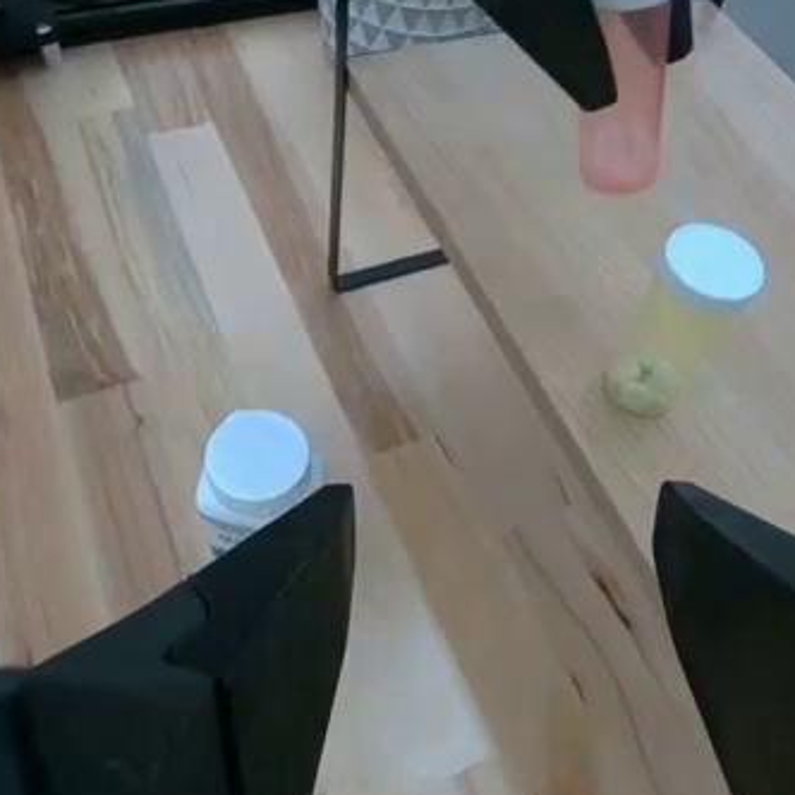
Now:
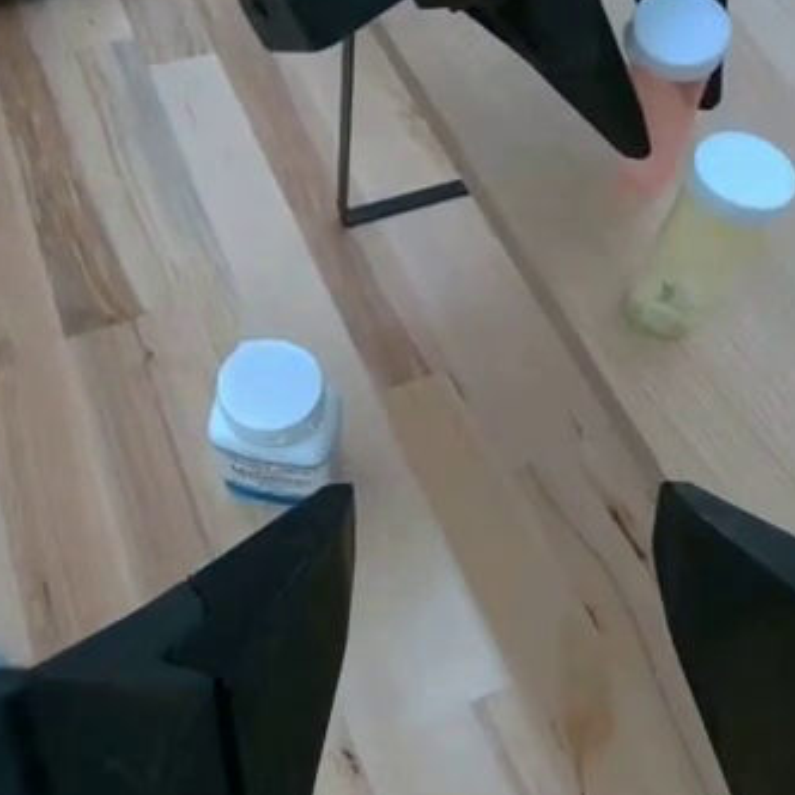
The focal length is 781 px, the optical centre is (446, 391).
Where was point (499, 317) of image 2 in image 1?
[486, 382]
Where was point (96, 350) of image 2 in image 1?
[88, 415]
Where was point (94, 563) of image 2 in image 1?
[78, 631]
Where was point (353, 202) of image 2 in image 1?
[343, 268]
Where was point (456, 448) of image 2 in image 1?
[442, 514]
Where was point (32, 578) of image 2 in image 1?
[15, 646]
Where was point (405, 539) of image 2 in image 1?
[391, 607]
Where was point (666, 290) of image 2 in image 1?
[643, 371]
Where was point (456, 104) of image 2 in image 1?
[441, 185]
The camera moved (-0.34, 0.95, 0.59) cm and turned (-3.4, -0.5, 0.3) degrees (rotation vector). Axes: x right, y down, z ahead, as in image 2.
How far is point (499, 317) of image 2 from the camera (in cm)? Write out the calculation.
In image 1: (486, 382)
Lens distortion: small
Without the rotation = (486, 382) rotated by (3.4, 0.5, -0.3) degrees = (493, 335)
Disparity in y = 335 - 317 = 18 px
Pixels from centre = 335 - 391 = -56 px
Depth = (focal length * move down - pixels from centre * move ahead) / disparity = (781 * 0.95 - (-56) * 0.59) / 18 = (741.95 - (-33.04)) / 18 = 774.99 / 18 = 43.1 cm
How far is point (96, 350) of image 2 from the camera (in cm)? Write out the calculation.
In image 1: (88, 415)
Lens distortion: small
Without the rotation = (88, 415) rotated by (3.4, 0.5, -0.3) degrees = (96, 370)
Disparity in y = 370 - 350 = 20 px
Pixels from centre = 370 - 391 = -21 px
Depth = (focal length * move down - pixels from centre * move ahead) / disparity = (781 * 0.95 - (-21) * 0.59) / 20 = (741.95 - (-12.39)) / 20 = 754.34 / 20 = 37.7 cm
